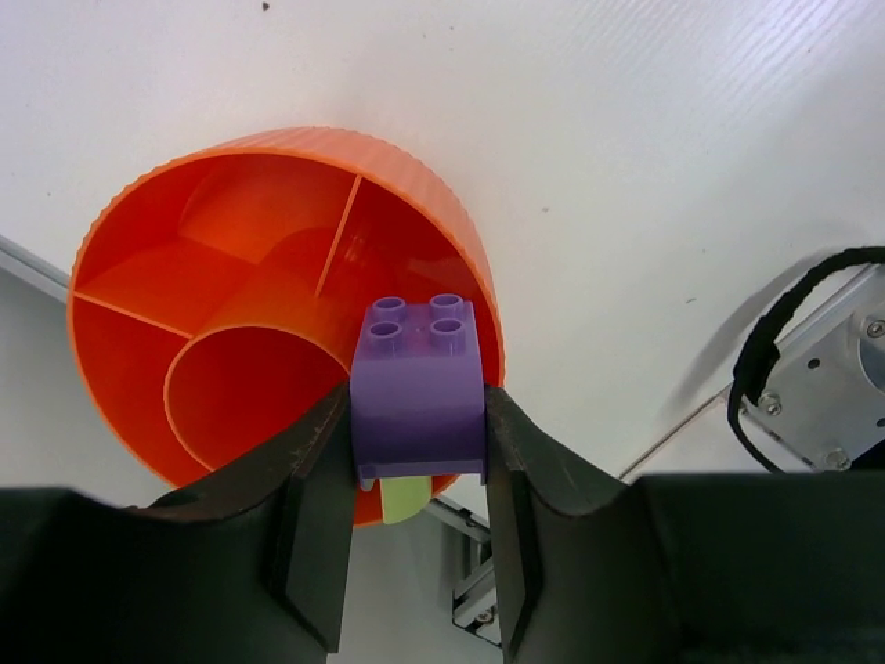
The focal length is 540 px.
[request] From the viewpoint of the camera, is the purple lego @ (416,374) to the right or left of the orange bowl @ (228,275)?
[reply] right
[request] Does moving the orange bowl @ (228,275) to where the purple lego @ (416,374) is mean moving it farther from the camera or closer to the camera?
[reply] closer
